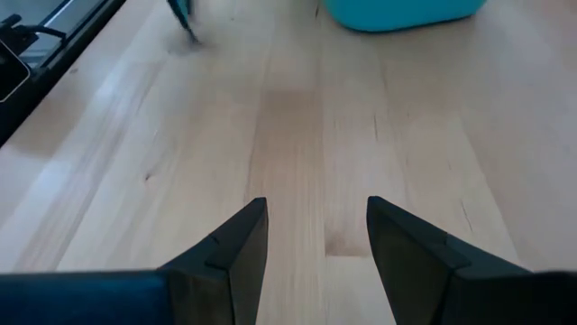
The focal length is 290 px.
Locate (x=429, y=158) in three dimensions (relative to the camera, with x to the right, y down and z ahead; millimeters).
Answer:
(88, -3, 182)

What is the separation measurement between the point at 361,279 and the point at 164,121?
6.90 inches

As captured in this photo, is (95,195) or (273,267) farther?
(95,195)

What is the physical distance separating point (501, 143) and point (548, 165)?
2.7cm

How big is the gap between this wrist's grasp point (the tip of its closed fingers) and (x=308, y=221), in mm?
54

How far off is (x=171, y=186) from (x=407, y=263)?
0.15 meters

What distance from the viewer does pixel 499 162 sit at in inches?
6.93

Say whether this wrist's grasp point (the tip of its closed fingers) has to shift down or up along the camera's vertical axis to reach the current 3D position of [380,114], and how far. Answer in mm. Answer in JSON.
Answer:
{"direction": "up", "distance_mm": 53}

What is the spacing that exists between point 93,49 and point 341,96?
0.853 ft

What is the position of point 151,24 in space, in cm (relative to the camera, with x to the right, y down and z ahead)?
(-15.3, -15.4, 32.4)

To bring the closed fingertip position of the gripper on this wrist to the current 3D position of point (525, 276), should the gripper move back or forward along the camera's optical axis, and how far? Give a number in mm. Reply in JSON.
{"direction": "back", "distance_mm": 65}

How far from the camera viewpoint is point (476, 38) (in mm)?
261

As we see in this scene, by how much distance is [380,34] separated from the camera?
0.28m

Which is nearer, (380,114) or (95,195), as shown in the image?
(95,195)

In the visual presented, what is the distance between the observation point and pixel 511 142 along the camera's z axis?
0.607 feet

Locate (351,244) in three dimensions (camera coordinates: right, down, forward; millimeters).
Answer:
(32, 42, 152)

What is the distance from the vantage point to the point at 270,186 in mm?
178

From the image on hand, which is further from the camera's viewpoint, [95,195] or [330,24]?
[330,24]

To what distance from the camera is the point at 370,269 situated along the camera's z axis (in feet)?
0.47

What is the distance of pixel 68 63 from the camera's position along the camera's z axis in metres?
0.28

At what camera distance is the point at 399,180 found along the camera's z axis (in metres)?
0.17

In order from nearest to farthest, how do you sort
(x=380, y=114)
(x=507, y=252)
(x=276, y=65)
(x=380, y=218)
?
(x=380, y=218) < (x=507, y=252) < (x=380, y=114) < (x=276, y=65)

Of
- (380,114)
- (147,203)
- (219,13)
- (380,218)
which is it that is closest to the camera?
(380,218)

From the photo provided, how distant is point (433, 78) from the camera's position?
9.03 inches

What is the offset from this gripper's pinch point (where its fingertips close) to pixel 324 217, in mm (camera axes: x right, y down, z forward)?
(9, 12, 53)

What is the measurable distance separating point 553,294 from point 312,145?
16.0 cm

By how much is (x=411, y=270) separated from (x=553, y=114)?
203 mm
